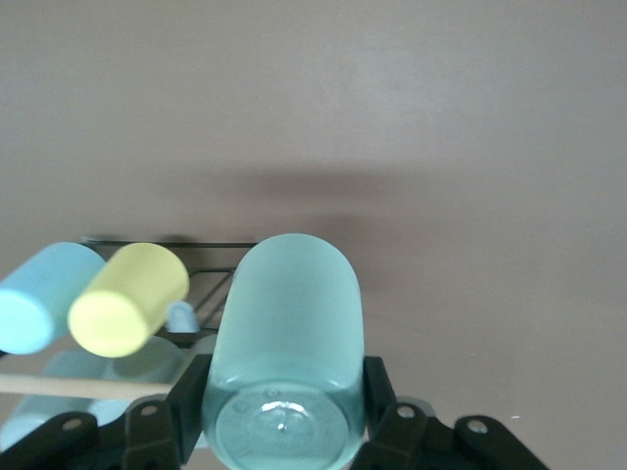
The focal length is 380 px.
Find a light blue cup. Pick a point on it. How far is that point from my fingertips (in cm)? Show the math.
Where the fingertips would meet: pixel (290, 374), depth ≈ 16.4 cm
Light blue cup: pixel (284, 405), depth ≈ 12.1 cm
Forward = object depth − fingertip depth = 12.1 − 16.4 = -4.3 cm
Right of the fingertips ≈ 0.1 cm
Down from the fingertips ≈ -0.6 cm
Total distance = √(forward² + right² + down²) = √((-4.3)² + 0.1² + (-0.6)²) = 4.3 cm
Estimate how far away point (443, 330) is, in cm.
42.6
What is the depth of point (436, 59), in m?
0.351
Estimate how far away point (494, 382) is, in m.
0.438
